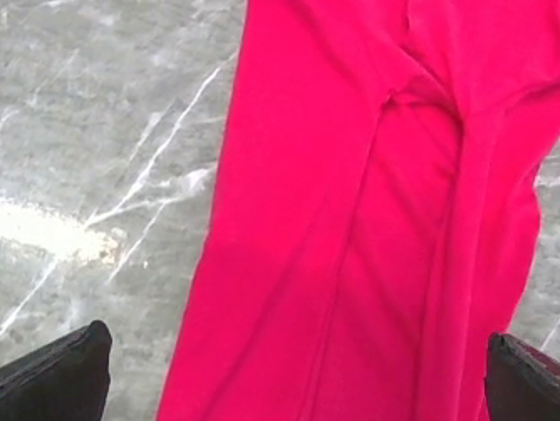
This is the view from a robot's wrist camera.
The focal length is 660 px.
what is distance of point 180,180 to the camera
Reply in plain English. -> It's about 40.2 centimetres away.
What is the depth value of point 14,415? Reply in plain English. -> It's 10.5 centimetres away.
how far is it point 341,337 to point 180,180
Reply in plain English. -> Somewhere around 13.7 centimetres.
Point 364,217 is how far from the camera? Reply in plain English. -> Maybe 41.8 centimetres.
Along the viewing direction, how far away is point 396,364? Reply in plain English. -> I'd estimate 40.2 centimetres.
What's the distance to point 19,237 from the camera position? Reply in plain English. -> About 37.2 centimetres from the camera.
